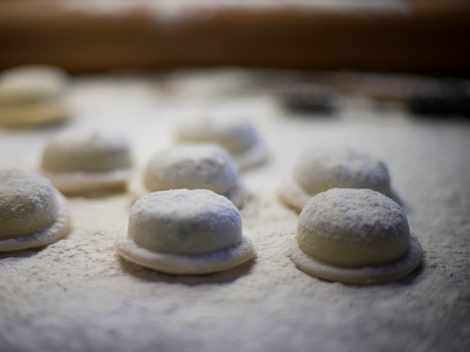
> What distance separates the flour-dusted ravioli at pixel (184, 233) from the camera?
It's roughly 211 mm from the lens.
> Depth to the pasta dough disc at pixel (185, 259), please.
Around 211 mm.
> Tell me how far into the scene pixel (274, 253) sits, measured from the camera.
Maybe 228 mm.
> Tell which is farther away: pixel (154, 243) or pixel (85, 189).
That's pixel (85, 189).
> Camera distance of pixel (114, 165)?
289 mm.
